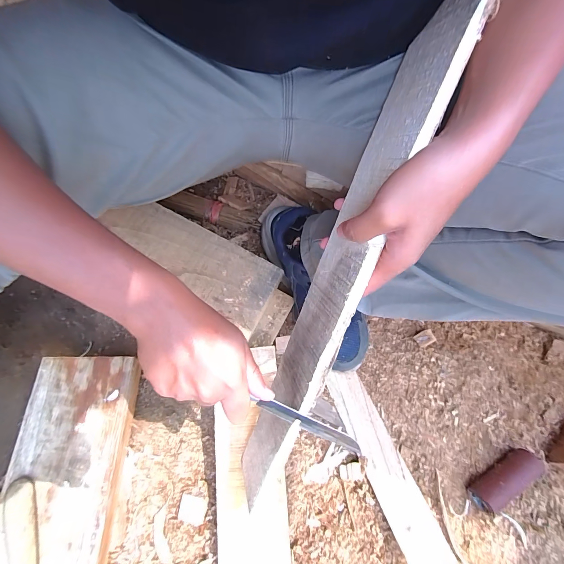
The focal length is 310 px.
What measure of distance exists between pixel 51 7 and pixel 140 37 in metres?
0.065

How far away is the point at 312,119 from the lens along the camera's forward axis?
33.3 centimetres

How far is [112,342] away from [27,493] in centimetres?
21.9

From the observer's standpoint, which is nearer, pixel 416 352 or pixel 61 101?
pixel 61 101

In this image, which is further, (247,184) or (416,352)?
(247,184)

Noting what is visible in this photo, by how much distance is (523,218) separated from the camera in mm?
225

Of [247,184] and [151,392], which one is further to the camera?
[247,184]

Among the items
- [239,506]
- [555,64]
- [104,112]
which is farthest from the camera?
[239,506]

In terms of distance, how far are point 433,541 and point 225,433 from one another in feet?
0.957

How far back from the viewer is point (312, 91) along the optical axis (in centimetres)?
32.3

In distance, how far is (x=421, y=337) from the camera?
1.660 ft

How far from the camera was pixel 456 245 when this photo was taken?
0.945 feet

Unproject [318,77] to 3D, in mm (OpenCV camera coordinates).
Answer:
(38, -212, 317)

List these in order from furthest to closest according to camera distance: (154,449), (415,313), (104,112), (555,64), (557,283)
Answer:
(154,449) → (415,313) → (104,112) → (557,283) → (555,64)

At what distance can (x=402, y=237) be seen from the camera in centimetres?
23.4

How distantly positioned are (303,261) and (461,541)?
442mm

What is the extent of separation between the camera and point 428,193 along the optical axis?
21.1 cm

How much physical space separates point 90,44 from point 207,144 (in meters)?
0.123

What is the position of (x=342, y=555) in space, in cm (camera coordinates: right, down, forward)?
(7.9, 35.7, 40.0)

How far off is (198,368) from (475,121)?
0.277 metres

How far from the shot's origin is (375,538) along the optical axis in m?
0.408

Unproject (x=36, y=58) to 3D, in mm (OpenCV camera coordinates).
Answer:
(-192, -175, 240)

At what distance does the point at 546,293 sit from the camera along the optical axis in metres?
0.241
